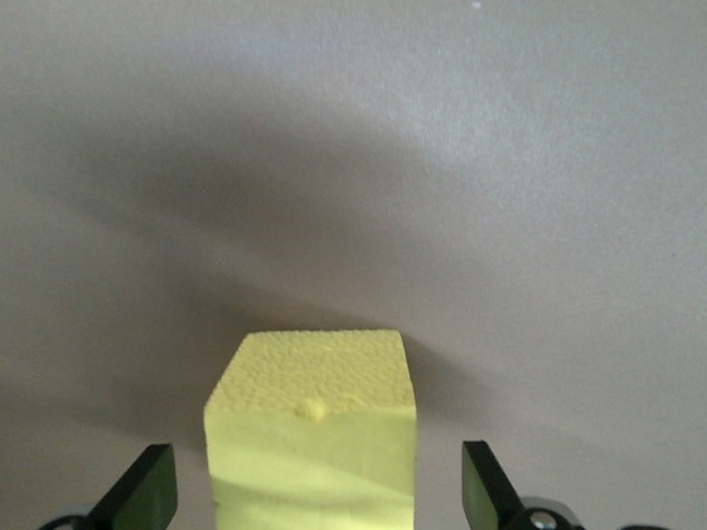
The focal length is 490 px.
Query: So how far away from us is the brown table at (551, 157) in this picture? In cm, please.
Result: 16.9cm
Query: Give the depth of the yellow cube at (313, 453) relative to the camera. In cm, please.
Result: 12.7cm
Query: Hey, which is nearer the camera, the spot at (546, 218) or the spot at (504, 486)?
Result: the spot at (504, 486)
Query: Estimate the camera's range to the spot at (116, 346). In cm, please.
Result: 18.6cm
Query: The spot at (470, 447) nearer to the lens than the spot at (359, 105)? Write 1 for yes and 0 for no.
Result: 1
